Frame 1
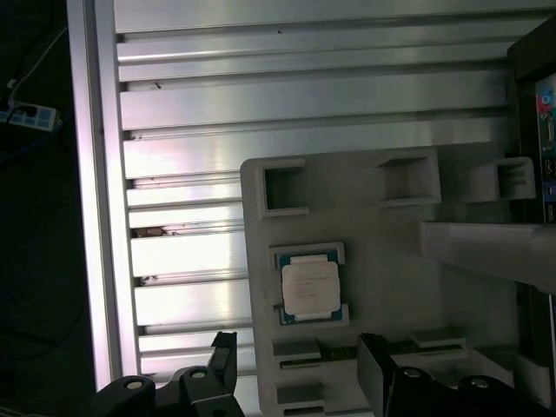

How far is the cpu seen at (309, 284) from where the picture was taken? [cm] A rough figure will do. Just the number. 26
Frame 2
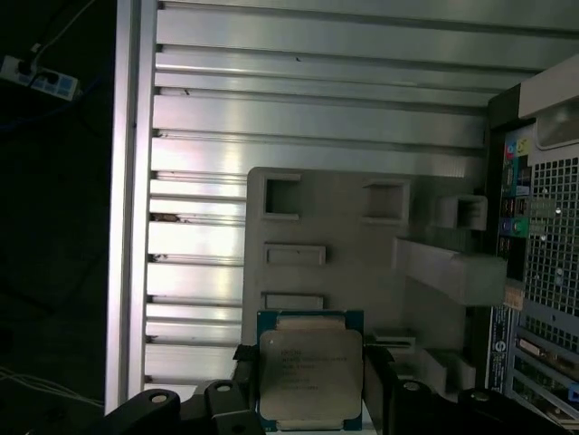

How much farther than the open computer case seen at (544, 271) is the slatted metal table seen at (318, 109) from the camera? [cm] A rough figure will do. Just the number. 7
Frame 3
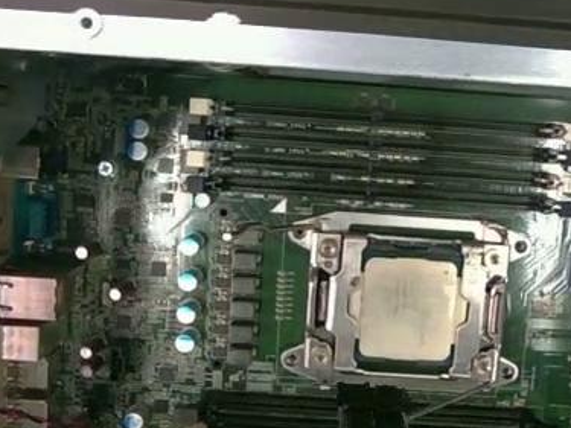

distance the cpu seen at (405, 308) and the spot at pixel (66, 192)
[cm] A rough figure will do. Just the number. 15
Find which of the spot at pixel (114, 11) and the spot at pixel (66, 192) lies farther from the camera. spot at pixel (66, 192)
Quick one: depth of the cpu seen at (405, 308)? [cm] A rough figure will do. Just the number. 25
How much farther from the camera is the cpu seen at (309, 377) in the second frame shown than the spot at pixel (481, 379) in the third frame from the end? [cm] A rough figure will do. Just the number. 4
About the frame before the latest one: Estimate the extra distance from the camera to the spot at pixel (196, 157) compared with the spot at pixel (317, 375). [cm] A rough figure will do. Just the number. 19
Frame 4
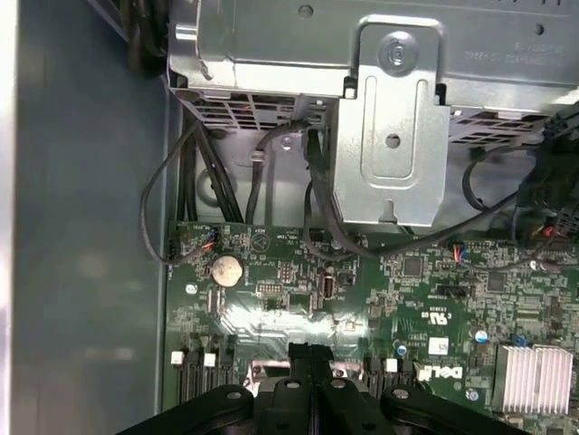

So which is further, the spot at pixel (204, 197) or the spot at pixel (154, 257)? spot at pixel (204, 197)
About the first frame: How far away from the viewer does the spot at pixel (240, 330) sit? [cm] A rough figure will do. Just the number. 28
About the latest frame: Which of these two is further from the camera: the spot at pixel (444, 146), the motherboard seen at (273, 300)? motherboard seen at (273, 300)
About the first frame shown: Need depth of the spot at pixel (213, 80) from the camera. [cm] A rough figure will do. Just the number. 28
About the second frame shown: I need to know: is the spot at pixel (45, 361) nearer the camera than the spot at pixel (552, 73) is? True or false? false
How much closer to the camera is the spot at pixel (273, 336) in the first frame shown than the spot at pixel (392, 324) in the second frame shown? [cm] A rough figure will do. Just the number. 7
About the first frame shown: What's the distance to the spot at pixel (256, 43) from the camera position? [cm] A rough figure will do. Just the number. 28
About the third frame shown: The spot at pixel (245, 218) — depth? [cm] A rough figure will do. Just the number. 26
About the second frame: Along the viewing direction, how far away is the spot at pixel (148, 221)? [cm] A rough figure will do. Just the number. 34
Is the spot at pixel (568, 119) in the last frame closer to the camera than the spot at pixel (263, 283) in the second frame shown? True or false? true
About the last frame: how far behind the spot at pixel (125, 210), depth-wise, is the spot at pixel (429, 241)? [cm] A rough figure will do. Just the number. 5
